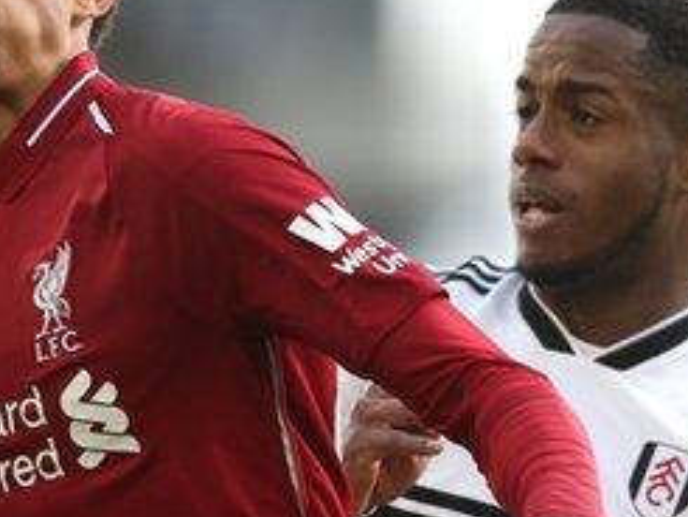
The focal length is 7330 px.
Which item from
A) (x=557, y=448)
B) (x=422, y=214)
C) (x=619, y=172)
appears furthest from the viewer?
(x=422, y=214)

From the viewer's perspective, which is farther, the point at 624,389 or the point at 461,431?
the point at 624,389

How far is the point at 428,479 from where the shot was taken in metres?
14.4

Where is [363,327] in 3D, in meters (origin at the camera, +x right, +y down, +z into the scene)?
(0.03, 0.11, 11.99)

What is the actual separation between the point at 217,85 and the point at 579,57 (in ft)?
206

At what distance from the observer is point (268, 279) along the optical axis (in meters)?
12.2

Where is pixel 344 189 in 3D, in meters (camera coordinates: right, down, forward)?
(0.00, -0.73, 78.14)

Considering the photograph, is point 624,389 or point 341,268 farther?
point 624,389

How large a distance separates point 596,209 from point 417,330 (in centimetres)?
239

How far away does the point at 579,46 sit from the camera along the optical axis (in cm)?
1437

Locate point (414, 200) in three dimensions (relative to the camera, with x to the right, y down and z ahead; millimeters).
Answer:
(757, -621, 79022)

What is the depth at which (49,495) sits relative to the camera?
12548 millimetres

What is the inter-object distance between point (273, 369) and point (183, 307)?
312 millimetres

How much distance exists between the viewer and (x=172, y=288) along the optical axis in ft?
40.5

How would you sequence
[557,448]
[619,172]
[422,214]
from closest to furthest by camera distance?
[557,448] < [619,172] < [422,214]

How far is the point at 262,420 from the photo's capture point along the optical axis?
12.5 meters

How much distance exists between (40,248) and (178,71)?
208ft

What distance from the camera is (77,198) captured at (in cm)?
1273

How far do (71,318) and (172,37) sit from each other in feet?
211

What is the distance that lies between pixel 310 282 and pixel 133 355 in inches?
16.8

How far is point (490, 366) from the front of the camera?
11.7 m

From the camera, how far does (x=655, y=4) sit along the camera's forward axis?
1454 cm

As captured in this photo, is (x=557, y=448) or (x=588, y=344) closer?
(x=557, y=448)
